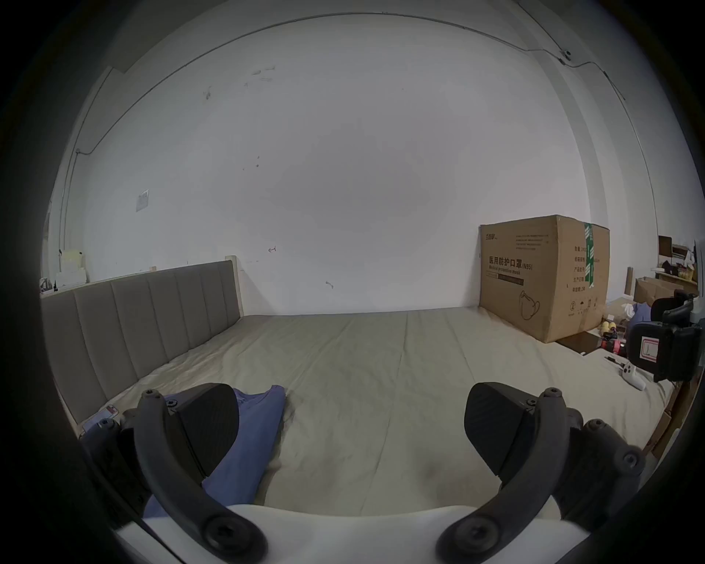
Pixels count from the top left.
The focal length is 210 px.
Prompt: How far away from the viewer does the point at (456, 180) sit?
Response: 104.6 cm.

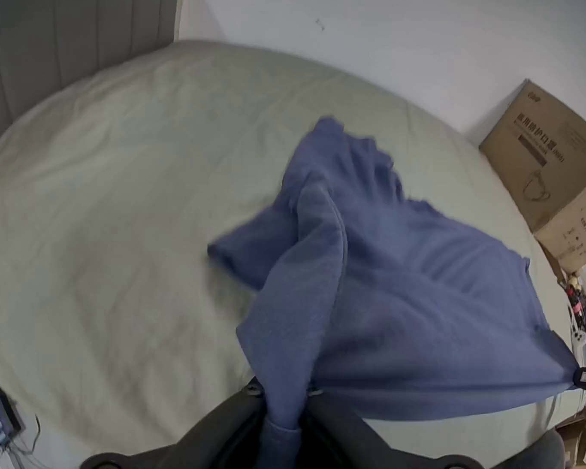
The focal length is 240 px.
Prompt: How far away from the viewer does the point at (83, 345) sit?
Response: 12.0 cm.

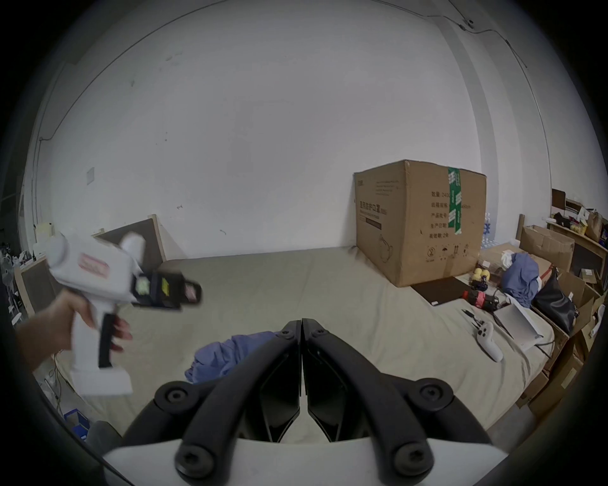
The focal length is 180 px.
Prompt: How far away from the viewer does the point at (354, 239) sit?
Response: 123.9 cm.

